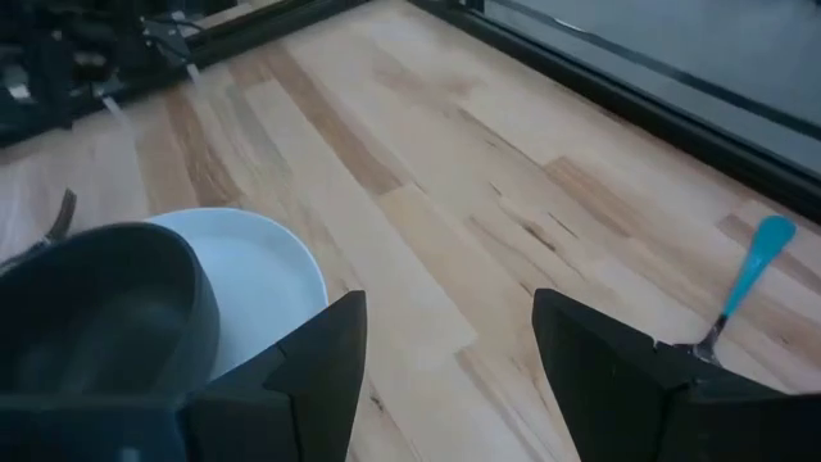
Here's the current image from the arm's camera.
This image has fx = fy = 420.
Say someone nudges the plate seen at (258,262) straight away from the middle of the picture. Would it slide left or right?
left
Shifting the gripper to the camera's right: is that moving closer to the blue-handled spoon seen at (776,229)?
yes
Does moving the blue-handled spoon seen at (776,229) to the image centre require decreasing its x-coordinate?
yes
